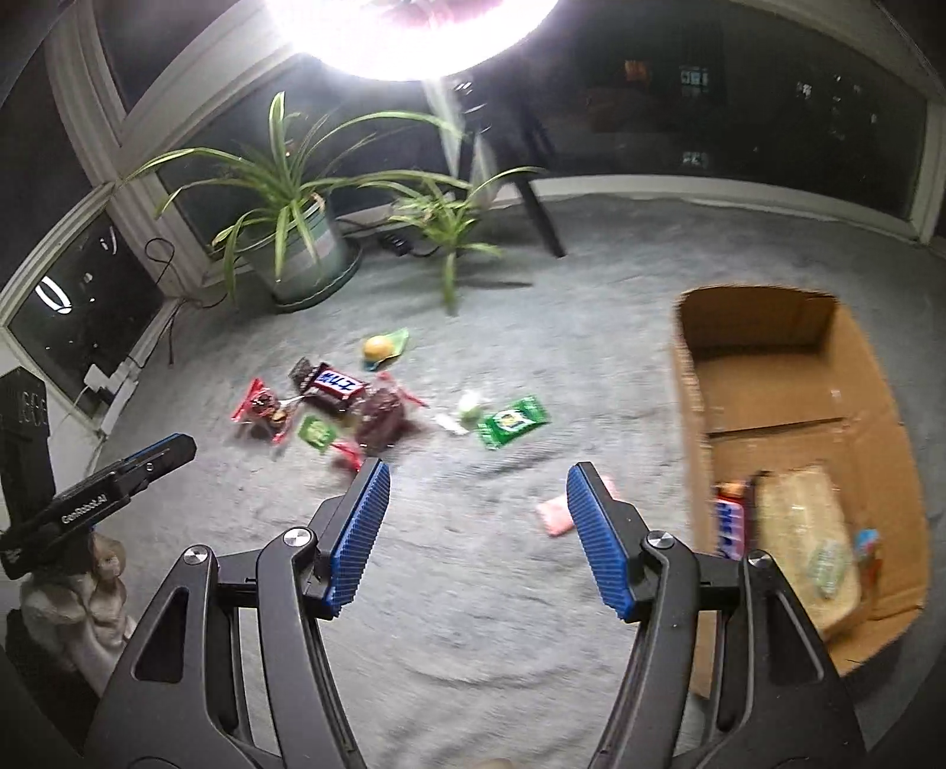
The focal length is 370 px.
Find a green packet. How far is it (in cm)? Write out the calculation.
Position in the image: (527, 414)
Edges: (482, 438), (542, 406)
Span in pixels = √((542 − 482)² + (438 − 406)²) = 68 px
Actual span ≈ 5.0 cm
Distance from the camera = focal length × actual span / span in pixels = 370 × 5.0 / 68 = 27.2 cm
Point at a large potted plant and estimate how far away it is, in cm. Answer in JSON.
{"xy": [287, 233], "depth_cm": 36.2}
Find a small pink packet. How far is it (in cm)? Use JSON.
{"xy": [553, 511], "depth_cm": 21.7}
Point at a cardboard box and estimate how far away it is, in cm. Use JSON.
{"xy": [780, 377], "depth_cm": 21.6}
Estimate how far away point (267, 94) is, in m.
0.367
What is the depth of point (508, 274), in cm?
37.7
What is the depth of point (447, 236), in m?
0.344
